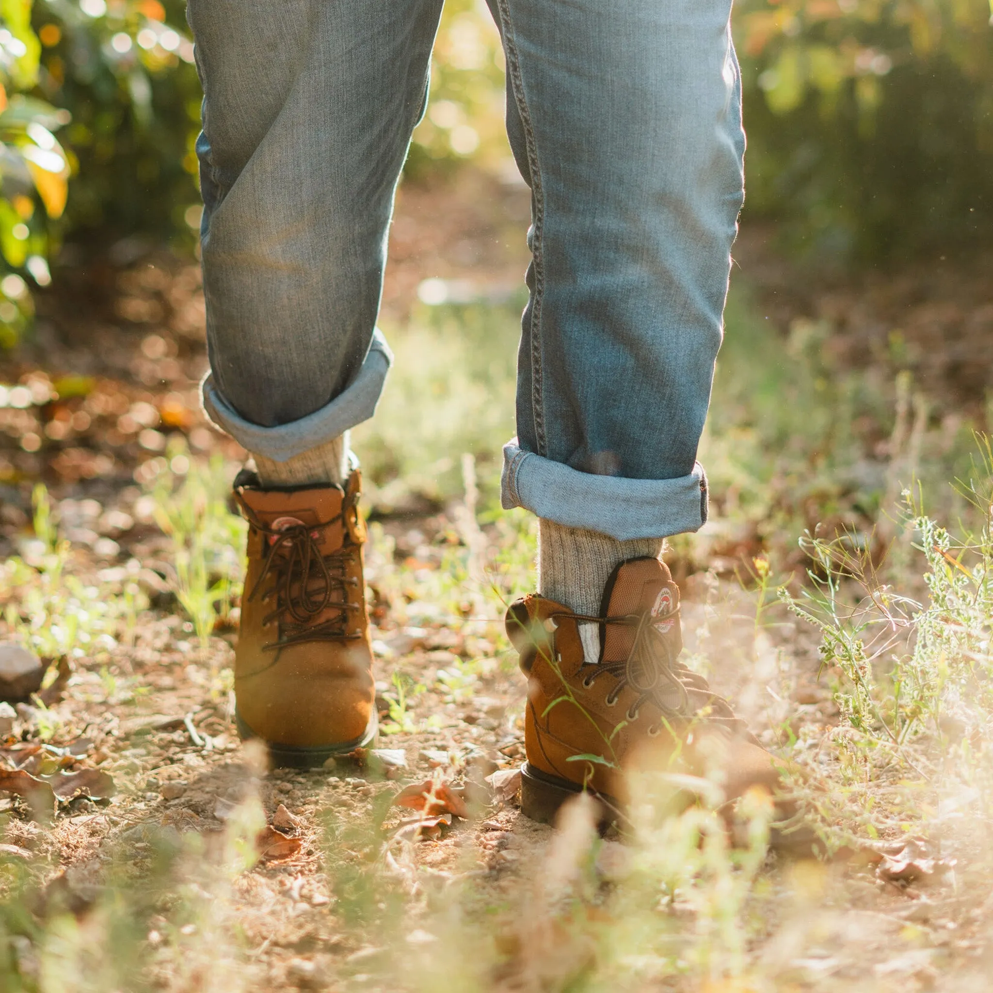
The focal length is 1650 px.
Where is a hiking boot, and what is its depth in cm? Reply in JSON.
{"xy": [303, 625], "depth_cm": 139.6}
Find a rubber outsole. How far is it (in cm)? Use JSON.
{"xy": [312, 752], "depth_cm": 135.7}
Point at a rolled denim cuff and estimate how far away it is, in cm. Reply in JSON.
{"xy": [604, 498], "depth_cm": 121.7}
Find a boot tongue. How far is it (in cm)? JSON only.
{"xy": [297, 509], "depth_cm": 139.4}
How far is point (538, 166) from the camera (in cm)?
123.1
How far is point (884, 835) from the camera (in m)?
1.188
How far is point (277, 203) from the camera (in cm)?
127.8
